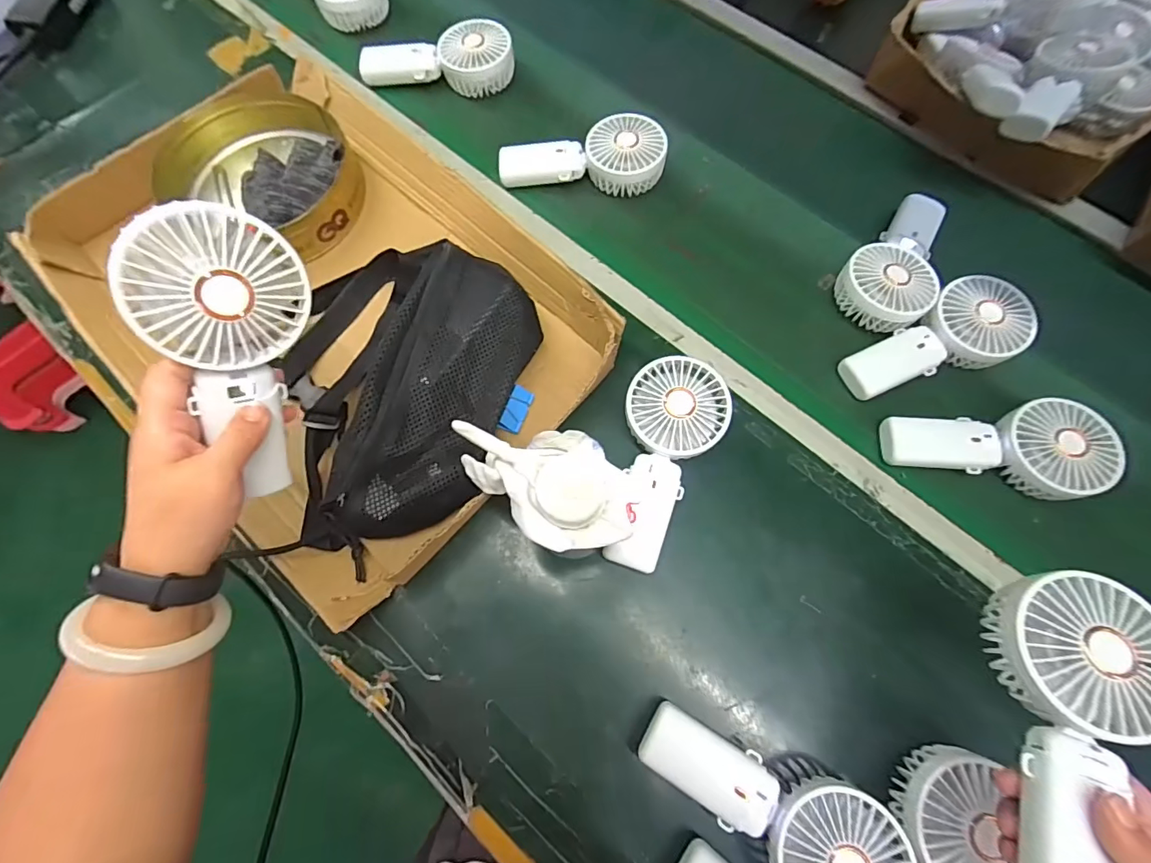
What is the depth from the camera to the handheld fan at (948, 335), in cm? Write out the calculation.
Opposite edges: (837, 367), (1037, 313)
True size across the line of sight ≈ 20.5 cm
Apparent size = √((1037 - 837)² + (367 - 313)²) = 207 px
Focal length ≈ 490 px
Distance = focal length · true size / apparent size = 490 · 20.5 / 207 = 48.5 cm
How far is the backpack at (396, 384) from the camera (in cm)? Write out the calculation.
Opposite edges: (453, 243), (321, 550)
True size across the line of sight ≈ 29.3 cm
Apparent size = √((453 - 321)² + (550 - 243)²) = 334 px
Distance = focal length · true size / apparent size = 490 · 29.3 / 334 = 43.0 cm
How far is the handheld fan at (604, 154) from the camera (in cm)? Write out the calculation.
Opposite edges: (498, 150), (665, 163)
True size across the line of sight ≈ 18.8 cm
Apparent size = √((665 - 498)² + (163 - 150)²) = 168 px
Distance = focal length · true size / apparent size = 490 · 18.8 / 168 = 54.8 cm
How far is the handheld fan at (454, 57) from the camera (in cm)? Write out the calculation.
Opposite edges: (358, 59), (515, 59)
True size across the line of sight ≈ 19.3 cm
Apparent size = 515 - 358 = 157 px
Distance = focal length · true size / apparent size = 490 · 19.3 / 157 = 60.2 cm
